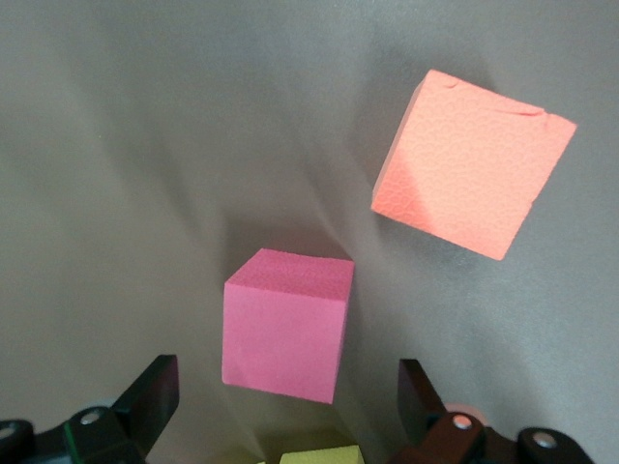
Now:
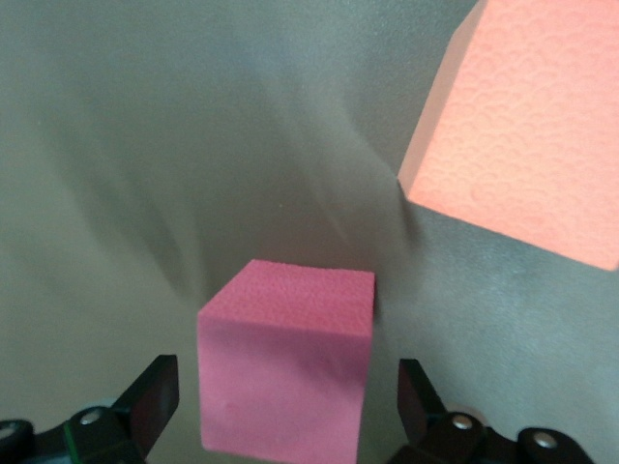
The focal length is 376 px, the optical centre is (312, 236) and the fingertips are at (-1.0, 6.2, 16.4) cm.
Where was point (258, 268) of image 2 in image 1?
[266, 254]
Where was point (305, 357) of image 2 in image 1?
[299, 316]
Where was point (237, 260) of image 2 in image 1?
[250, 248]
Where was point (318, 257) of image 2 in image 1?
[312, 248]
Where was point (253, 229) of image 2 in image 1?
[264, 225]
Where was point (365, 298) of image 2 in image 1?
[345, 278]
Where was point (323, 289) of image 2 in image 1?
[314, 271]
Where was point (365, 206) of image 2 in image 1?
[348, 212]
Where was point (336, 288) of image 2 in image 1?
[324, 270]
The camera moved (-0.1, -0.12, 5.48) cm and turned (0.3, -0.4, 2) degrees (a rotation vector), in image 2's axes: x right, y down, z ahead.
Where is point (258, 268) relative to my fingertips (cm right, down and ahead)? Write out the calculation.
Same point in image 1: (266, 254)
Lens distortion: small
Corrected for the turn = (266, 254) rotated by (-0.3, 0.4, -2) degrees = (269, 258)
Parallax in x = 269 - 258 = 11 px
Pixels from centre = 269 - 312 = -43 px
Depth = (focal length * move right - pixels from centre * move ahead) / parallax = (376 * (-0.1) - (-43) * 5.48) / 11 = (-37.6 - (-235.64)) / 11 = 198.04 / 11 = 18.0 cm
Right of the camera = (x - centre x) * depth / focal length = (258 - 312) * 18.0 / 376 = -2.6 cm
Down from the camera = (y - centre y) * depth / focal length = (268 - 236) * 18.0 / 376 = 1.5 cm
From the fingertips = (right, down, depth) - fingertips = (-2.6, 1.5, 18.0) - (-1.0, 6.2, 16.4) = (-1.6, -4.7, 1.6) cm
Would closing now pinch that exact spot? no
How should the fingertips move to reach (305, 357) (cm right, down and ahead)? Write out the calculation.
Same point in image 1: (299, 316)
Lens distortion: small
Corrected for the turn = (299, 316) rotated by (-0.3, 0.4, -2) degrees = (304, 318)
Parallax in y = 318 - 357 = -39 px
Pixels from centre = 318 - 236 = 82 px
Depth = (focal length * move down - pixels from centre * move ahead) / parallax = (376 * (-0.12) - 82 * 5.48) / (-39) = (-45.12 - 449.36) / (-39) = -494.48 / (-39) = 12.7 cm
Right of the camera = (x - centre x) * depth / focal length = (305 - 312) * 12.7 / 376 = -0.2 cm
Down from the camera = (y - centre y) * depth / focal length = (357 - 236) * 12.7 / 376 = 4.1 cm
From the fingertips = (right, down, depth) - fingertips = (-0.2, 4.1, 12.7) - (-1.0, 6.2, 16.4) = (0.8, -2.1, -3.7) cm
Would closing now pinch that exact spot? no
